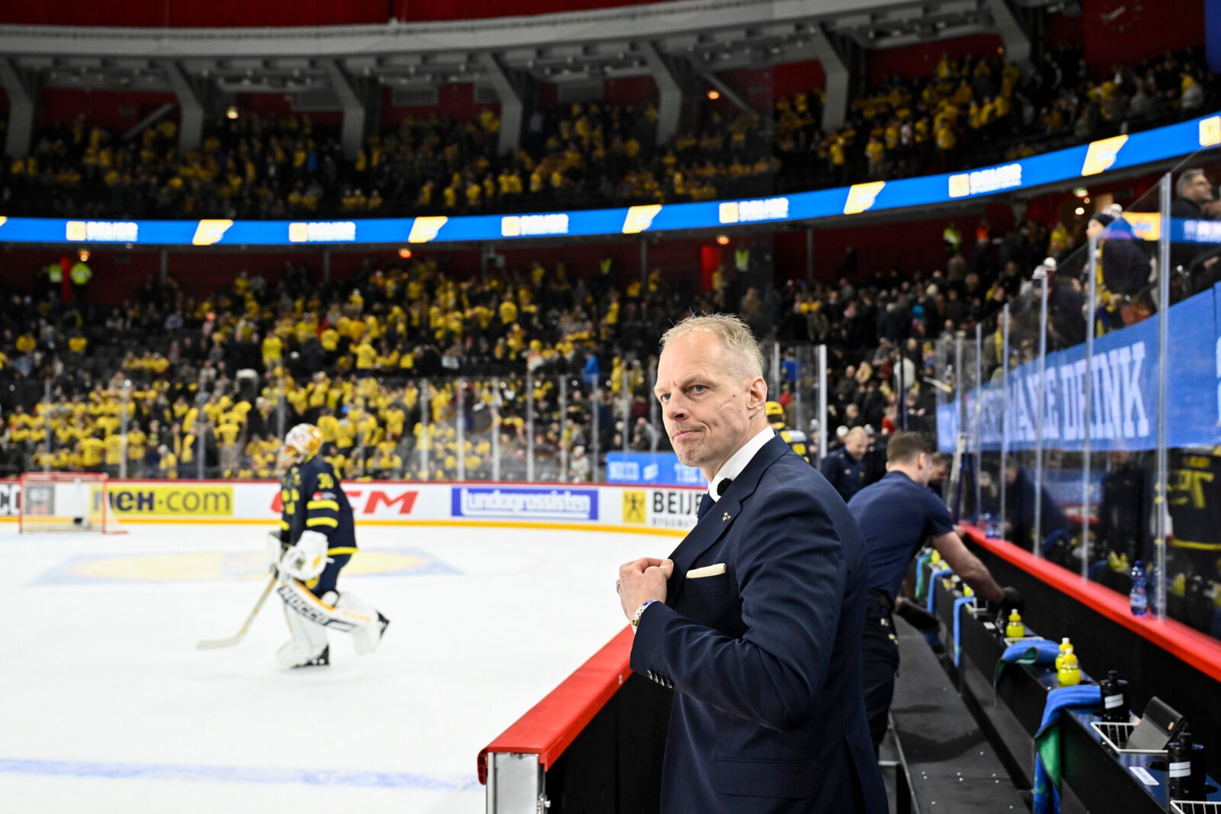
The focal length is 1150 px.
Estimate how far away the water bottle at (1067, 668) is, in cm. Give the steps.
Opposite edges: (1064, 650), (1075, 685)
True span ≈ 14.2 cm
Span in the image = √((1075 − 1064)² + (685 − 650)²) = 37 px
Distance = focal length × true span ÷ span in the image = 1150 × 14.2 ÷ 37 = 441.4 cm
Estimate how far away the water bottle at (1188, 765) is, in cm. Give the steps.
Opposite edges: (1185, 730), (1187, 800)
True span ≈ 18.6 cm
Span in the image = √((1187 − 1185)² + (800 − 730)²) = 70 px
Distance = focal length × true span ÷ span in the image = 1150 × 18.6 ÷ 70 = 305.6 cm
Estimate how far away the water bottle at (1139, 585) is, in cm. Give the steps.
Opposite edges: (1137, 560), (1139, 616)
True span ≈ 20.0 cm
Span in the image = √((1139 − 1137)² + (616 − 560)²) = 56 px
Distance = focal length × true span ÷ span in the image = 1150 × 20.0 ÷ 56 = 410.7 cm
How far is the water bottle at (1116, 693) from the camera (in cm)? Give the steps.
Opposite edges: (1113, 670), (1117, 722)
True span ≈ 17.5 cm
Span in the image = √((1117 − 1113)² + (722 − 670)²) = 52 px
Distance = focal length × true span ÷ span in the image = 1150 × 17.5 ÷ 52 = 387.0 cm
